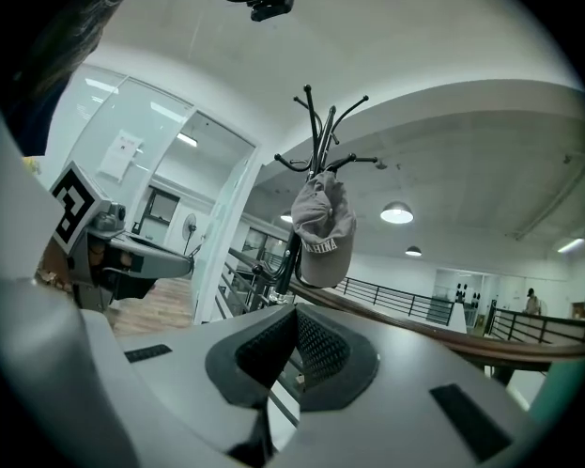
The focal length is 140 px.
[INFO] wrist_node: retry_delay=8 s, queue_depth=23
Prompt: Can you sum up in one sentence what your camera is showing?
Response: A greyish cap hangs on a dark coat stand in a bright indoor space, with my gripper in the foreground.

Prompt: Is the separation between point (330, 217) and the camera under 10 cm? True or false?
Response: False

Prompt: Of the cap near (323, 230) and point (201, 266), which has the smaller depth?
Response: The cap near (323, 230)

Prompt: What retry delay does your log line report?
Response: The log line reports a retry delay of 8 s.

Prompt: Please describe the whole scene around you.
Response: I'm in a bright, white-walled interior with a glass-partitioned room on the left and dark railings on the right. A black coat stand holding a greyish cap is in front of my gripper, and lamps hang from the ceiling. Farther back on the right, a person is visible near the railing.

